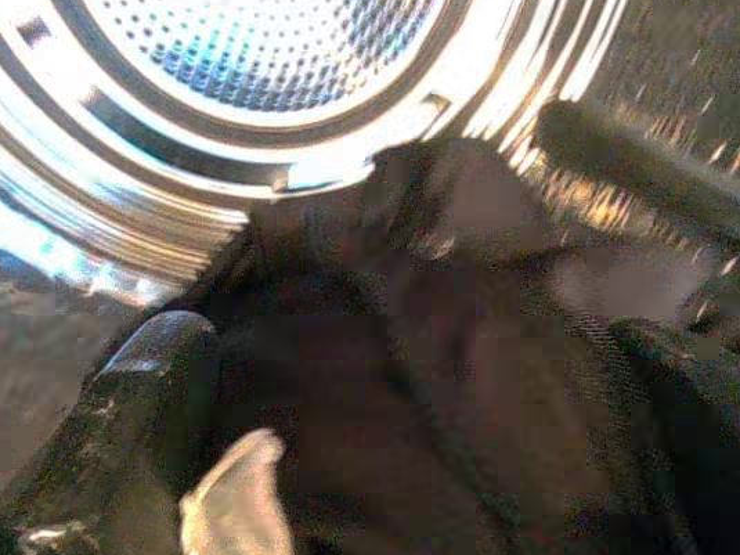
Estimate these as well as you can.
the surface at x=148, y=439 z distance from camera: 6 centimetres
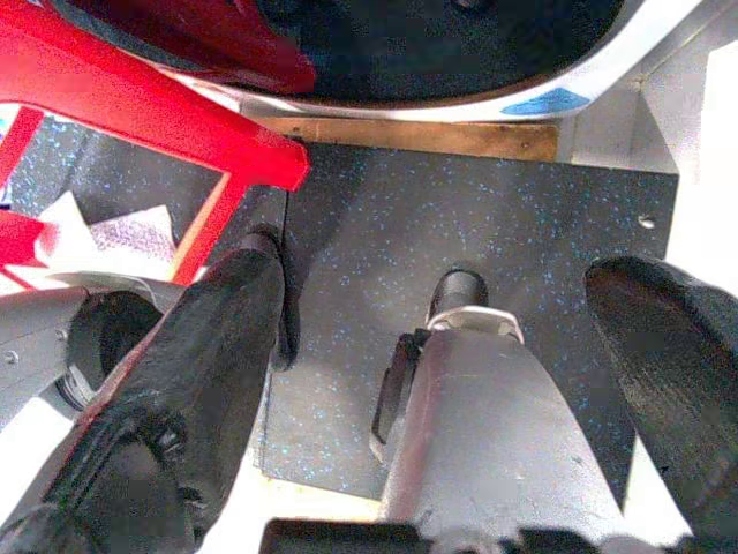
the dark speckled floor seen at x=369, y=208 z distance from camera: 61 centimetres
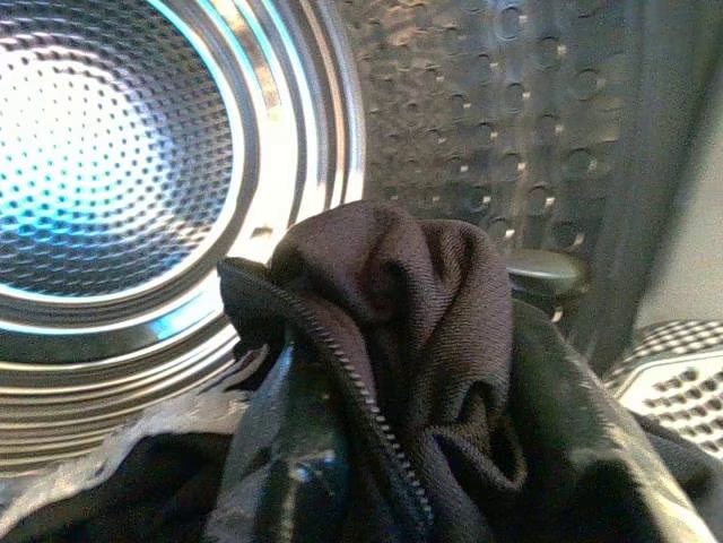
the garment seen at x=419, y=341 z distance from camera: 7 centimetres
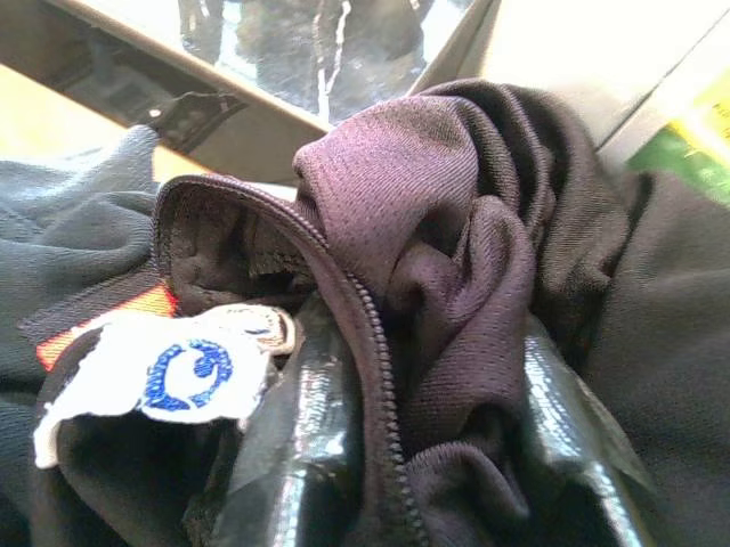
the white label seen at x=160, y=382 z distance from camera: 7 centimetres
